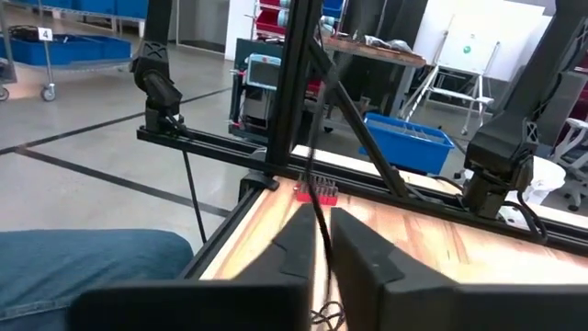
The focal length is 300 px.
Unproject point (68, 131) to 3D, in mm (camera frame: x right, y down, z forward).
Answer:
(-1689, -261, 2189)

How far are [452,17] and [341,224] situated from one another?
492.3 cm

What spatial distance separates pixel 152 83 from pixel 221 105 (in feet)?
10.223

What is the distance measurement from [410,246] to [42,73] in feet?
11.711

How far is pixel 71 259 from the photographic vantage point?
0.412 metres

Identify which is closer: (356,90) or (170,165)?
(170,165)

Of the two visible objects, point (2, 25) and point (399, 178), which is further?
point (2, 25)

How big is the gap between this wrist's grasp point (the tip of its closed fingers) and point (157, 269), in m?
0.410

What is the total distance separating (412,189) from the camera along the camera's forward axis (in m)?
0.503

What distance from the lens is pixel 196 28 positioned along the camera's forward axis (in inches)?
220.60

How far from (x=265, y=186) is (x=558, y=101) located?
280.2 cm

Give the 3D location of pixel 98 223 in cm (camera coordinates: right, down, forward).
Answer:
(-92.7, 26.8, 138.8)

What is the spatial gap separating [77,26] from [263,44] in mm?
2943

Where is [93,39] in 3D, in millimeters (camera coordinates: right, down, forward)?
(-2150, -1350, 3127)

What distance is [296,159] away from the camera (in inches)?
22.36

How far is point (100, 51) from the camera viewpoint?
321.5cm

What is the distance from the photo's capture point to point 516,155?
42.8 cm

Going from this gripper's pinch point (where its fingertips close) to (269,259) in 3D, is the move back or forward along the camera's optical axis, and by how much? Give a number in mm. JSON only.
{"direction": "back", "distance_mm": 44}

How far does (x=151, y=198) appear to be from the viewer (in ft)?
5.399

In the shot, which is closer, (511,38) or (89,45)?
(89,45)

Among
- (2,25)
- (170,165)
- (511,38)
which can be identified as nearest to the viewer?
(170,165)

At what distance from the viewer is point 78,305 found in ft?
0.114

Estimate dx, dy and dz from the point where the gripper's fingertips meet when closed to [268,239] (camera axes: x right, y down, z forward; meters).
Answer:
(-0.044, 0.071, 0.260)

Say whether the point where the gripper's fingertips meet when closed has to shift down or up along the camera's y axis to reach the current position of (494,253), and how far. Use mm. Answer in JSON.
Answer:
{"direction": "down", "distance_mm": 107}

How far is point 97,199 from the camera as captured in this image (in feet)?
5.088

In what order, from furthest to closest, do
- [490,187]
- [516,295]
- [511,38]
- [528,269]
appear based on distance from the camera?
[511,38]
[490,187]
[528,269]
[516,295]

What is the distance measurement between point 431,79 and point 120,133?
377.9cm
